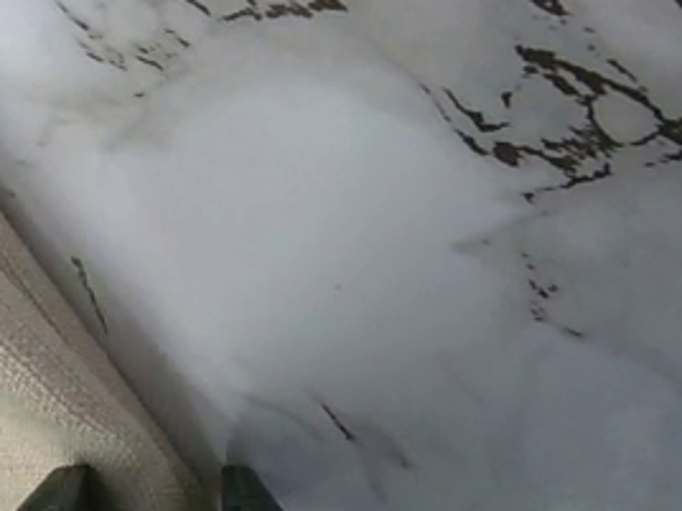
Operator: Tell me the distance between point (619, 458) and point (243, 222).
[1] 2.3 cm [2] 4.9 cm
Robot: 2
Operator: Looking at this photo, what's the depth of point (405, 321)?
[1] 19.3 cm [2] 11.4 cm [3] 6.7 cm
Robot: 2
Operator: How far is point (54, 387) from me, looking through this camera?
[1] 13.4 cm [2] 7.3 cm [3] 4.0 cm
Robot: 1
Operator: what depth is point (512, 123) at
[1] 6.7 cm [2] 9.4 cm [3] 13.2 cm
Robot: 2
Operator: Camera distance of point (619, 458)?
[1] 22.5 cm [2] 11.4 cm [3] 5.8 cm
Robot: 2
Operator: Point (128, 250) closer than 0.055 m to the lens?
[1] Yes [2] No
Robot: 2
